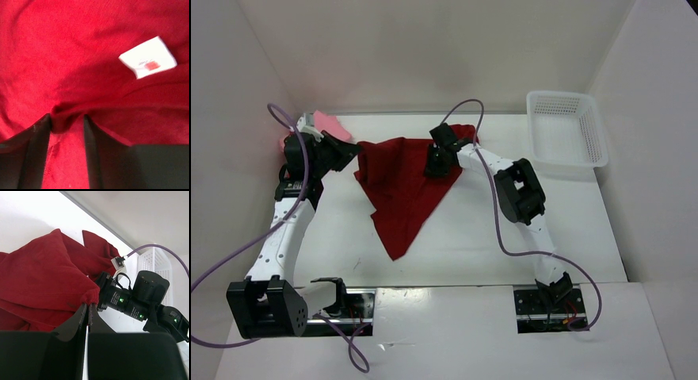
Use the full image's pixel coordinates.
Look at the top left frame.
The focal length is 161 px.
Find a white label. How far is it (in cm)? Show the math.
Pixel: (147, 57)
Edge pixels: (140, 44), (154, 73)
Apparent size = √((154 − 140)² + (73 − 44)²) = 32 px
True size ≈ 2.2 cm
Depth = focal length × true size / apparent size = 161 × 2.2 / 32 = 11.1 cm
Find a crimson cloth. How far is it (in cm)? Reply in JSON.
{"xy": [61, 61], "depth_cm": 13.5}
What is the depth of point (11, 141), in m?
0.09
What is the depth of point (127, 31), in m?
0.11
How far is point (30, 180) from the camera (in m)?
0.08
